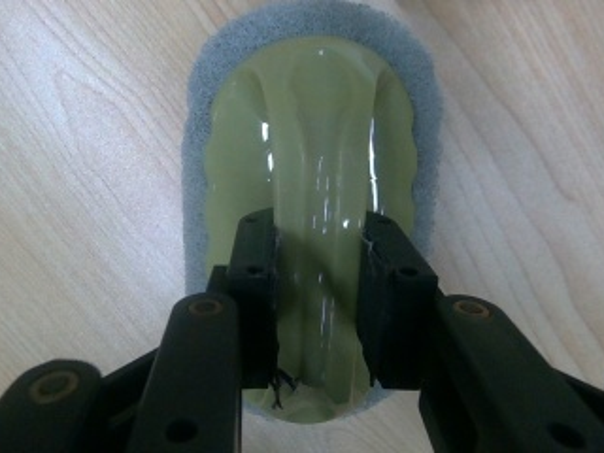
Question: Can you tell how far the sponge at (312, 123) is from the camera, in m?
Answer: 0.094 m.

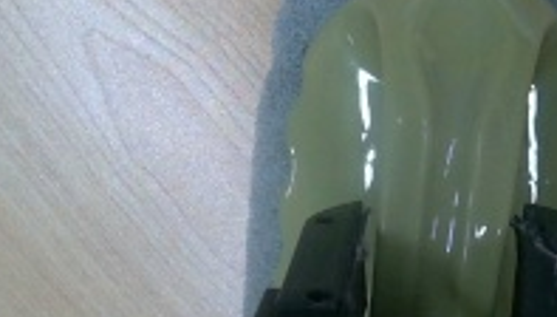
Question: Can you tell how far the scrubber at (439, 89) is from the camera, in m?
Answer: 0.093 m.

